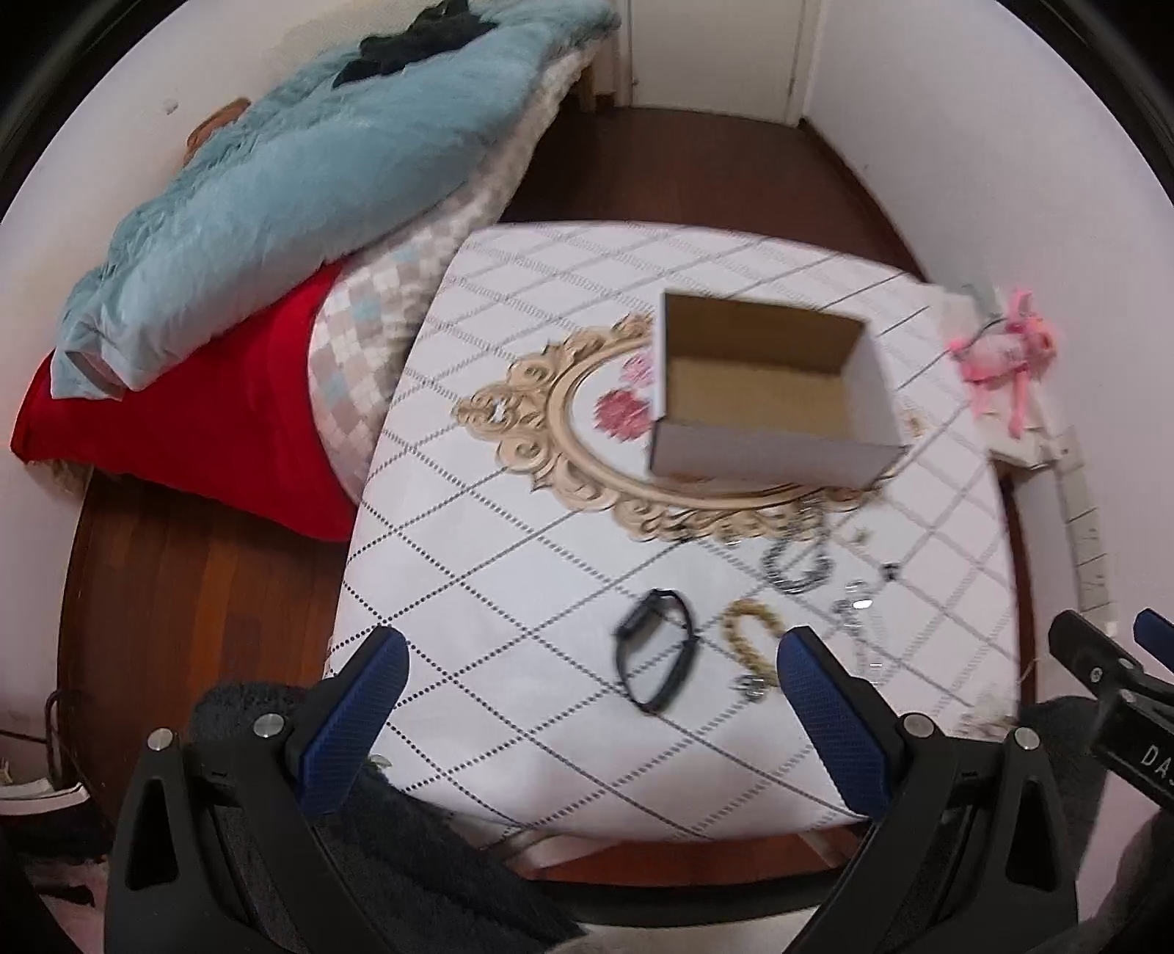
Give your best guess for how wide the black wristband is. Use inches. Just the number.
2.5
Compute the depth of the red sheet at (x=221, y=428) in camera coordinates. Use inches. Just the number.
16.0
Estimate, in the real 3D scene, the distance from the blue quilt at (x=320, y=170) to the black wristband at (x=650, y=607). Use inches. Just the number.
20.6
